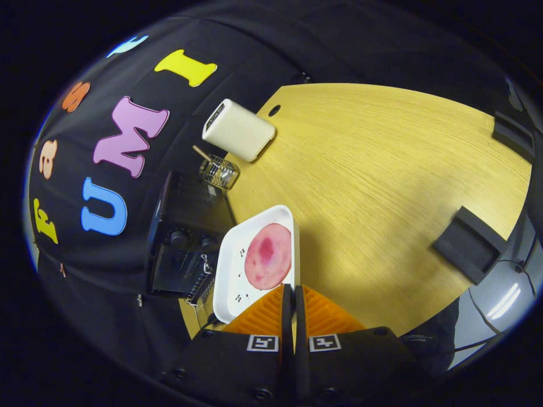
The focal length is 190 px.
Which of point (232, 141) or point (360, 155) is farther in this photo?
point (232, 141)

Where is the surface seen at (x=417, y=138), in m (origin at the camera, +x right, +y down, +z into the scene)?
(0.204, -0.113, 0.190)

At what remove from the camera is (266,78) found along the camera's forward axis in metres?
0.727

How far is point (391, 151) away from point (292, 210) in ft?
0.678

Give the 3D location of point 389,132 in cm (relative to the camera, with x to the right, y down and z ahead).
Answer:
(18.1, -13.3, 22.9)

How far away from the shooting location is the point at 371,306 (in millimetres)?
168

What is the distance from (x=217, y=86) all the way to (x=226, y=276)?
874 millimetres

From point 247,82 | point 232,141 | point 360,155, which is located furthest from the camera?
point 247,82

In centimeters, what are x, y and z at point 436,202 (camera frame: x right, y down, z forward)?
(18.9, -0.5, 15.2)

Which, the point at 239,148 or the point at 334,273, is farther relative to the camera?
the point at 239,148

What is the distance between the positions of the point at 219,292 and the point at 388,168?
0.314 meters

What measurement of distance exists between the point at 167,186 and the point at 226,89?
0.639 meters

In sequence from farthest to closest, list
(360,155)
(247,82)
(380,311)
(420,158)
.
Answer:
(247,82) → (360,155) → (420,158) → (380,311)

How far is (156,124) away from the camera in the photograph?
64.5 cm

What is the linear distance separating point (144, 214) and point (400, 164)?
1.042 m

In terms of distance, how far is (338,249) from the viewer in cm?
23.7

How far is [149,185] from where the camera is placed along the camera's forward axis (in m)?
0.760

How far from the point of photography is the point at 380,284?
0.172 metres

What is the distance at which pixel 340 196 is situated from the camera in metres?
0.267

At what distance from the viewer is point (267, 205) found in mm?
399

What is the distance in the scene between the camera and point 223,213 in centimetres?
44.1

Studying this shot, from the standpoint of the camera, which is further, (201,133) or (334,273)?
(201,133)

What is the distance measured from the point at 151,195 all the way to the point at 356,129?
0.908 metres
